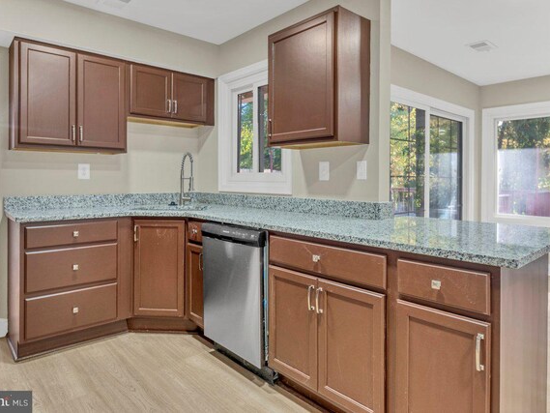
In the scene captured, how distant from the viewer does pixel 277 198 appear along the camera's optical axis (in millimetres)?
3059

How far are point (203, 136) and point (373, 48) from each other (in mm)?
1972

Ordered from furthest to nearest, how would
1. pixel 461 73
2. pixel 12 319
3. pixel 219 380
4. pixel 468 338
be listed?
pixel 461 73, pixel 12 319, pixel 219 380, pixel 468 338

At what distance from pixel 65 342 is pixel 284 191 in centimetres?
189

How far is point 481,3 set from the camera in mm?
2869

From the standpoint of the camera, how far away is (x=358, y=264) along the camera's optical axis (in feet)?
5.57

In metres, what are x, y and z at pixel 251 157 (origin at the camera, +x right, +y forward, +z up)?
(-0.21, 3.52, 0.45)

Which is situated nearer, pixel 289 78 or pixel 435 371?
pixel 435 371

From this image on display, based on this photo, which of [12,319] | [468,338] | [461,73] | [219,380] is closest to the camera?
[468,338]

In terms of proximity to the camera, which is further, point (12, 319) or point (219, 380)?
point (12, 319)

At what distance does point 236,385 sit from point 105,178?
209 centimetres

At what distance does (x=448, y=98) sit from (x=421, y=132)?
760mm

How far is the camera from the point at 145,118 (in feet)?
10.8

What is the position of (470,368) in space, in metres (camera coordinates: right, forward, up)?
(0.68, 1.34, -0.56)

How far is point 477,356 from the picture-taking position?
1.32m

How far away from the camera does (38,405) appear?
196cm

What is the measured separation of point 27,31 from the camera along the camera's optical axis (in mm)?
2664

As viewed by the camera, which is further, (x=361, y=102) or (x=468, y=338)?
(x=361, y=102)

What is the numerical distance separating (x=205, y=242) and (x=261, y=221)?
522 mm

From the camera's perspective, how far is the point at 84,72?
2.90m

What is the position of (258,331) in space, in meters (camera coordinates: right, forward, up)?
(-0.09, 2.19, -0.71)

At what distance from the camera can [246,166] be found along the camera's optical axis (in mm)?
3591

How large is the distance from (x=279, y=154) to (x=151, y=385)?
6.37ft
